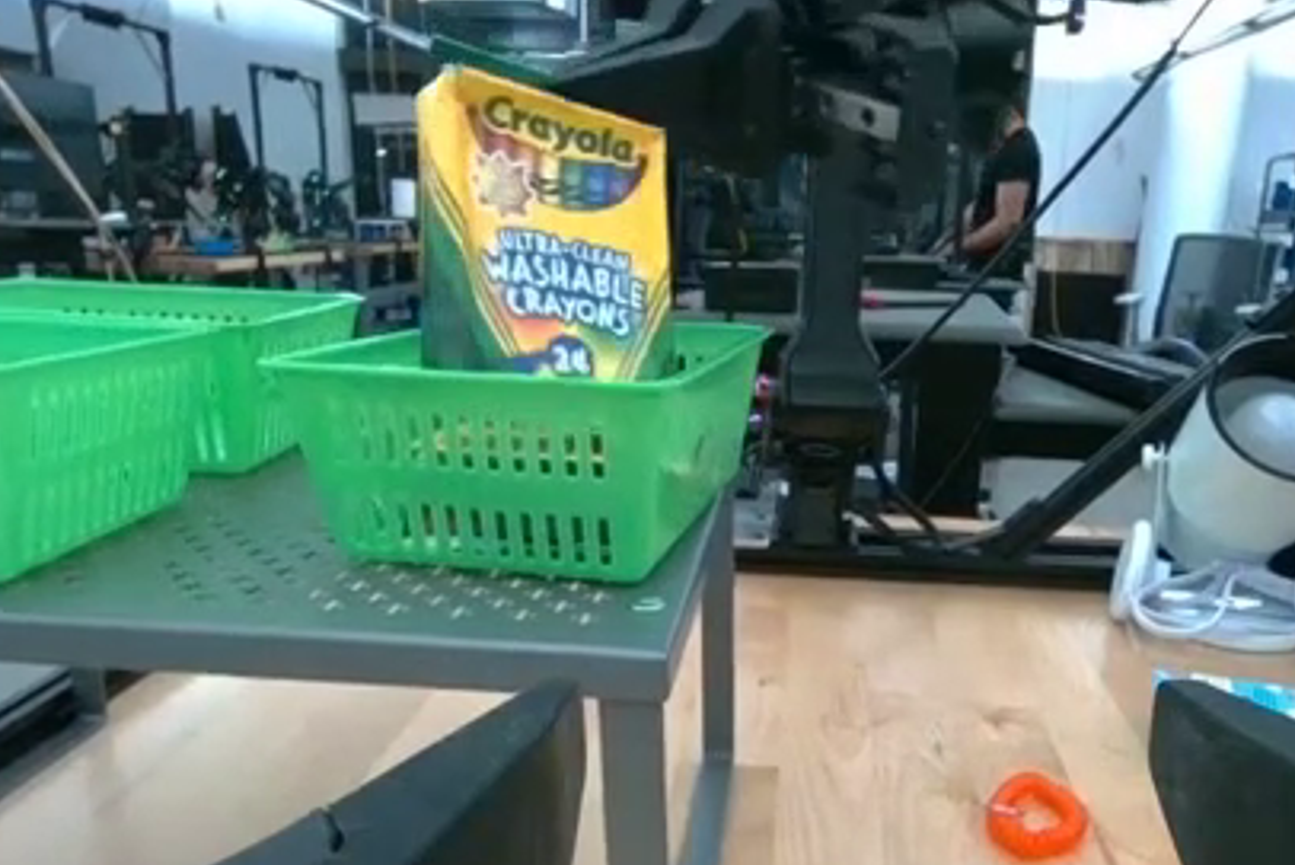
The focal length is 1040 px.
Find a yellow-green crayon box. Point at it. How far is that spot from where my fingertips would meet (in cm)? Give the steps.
Where the fingertips would meet: at (872, 715), depth ≈ 11.0 cm
Yellow-green crayon box: at (547, 218), depth ≈ 30.6 cm
Forward = object depth - fingertip depth = 30.6 - 11.0 = 19.6 cm
Right of the fingertips ≈ -7.8 cm
Down from the fingertips ≈ -11.3 cm
Total distance = √(forward² + right² + down²) = √(19.6² + (-7.8)² + (-11.3)²) = 23.9 cm
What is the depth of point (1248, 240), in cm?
411.4
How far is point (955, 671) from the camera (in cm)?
61.8
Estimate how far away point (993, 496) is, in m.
1.16
